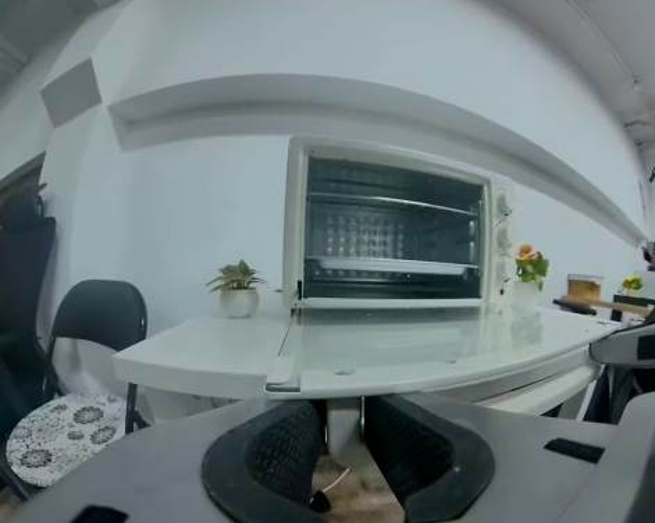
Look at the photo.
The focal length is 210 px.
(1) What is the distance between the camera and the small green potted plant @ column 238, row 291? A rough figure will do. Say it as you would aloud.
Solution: twenty-nine centimetres
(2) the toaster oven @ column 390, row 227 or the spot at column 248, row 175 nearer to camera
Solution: the toaster oven @ column 390, row 227
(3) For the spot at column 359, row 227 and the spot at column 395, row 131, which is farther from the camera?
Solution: the spot at column 395, row 131
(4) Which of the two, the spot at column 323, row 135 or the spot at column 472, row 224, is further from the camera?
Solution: the spot at column 323, row 135
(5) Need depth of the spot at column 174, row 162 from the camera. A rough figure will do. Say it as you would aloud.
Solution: seventy centimetres
